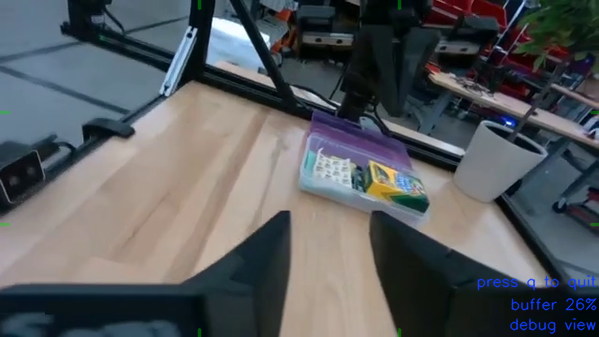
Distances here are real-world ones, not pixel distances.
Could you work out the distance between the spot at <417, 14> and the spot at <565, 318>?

The distance is about 29.8 cm.

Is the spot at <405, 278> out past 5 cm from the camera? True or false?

true

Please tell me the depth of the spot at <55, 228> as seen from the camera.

The spot at <55, 228> sits about 29.0 cm away.

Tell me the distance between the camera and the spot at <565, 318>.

The depth is 3.6 cm.

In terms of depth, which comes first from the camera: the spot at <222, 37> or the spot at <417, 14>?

the spot at <417, 14>

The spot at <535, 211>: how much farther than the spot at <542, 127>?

Estimated 44.6 cm.

